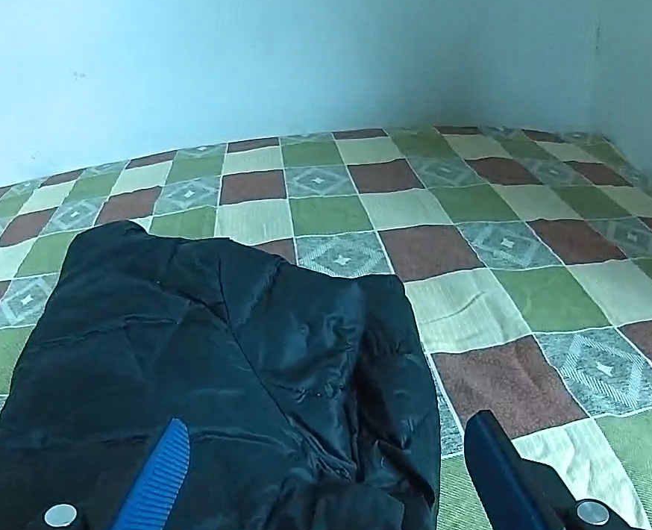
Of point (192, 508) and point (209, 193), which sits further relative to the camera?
point (209, 193)

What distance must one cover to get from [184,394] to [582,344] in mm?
337

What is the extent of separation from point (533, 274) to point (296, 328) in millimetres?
304

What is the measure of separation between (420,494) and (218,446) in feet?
0.342

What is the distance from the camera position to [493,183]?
656 millimetres

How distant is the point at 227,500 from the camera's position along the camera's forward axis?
18.0 cm

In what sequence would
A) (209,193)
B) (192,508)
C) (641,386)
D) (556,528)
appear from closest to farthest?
(556,528) → (192,508) → (641,386) → (209,193)

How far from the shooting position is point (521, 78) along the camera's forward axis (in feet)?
2.801

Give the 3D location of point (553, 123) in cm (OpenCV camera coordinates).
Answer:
(50.8, -32.7, 90.7)

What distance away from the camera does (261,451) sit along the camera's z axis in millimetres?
207

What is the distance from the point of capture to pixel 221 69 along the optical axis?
2.664 ft

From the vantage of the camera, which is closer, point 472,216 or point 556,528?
point 556,528

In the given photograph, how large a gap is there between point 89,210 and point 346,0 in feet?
1.942

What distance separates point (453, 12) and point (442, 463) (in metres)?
0.828

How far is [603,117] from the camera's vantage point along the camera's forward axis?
0.868 m

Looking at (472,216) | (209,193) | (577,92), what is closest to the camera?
(472,216)

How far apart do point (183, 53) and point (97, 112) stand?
8.54 inches

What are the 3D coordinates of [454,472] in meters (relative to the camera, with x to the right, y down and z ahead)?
(0.086, 0.136, 0.272)

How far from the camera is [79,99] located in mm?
802

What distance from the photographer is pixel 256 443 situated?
0.211 metres

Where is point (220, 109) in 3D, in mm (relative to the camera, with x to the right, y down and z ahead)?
(-206, -309, 851)

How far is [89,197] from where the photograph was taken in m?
0.706

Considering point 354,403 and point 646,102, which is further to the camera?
point 646,102
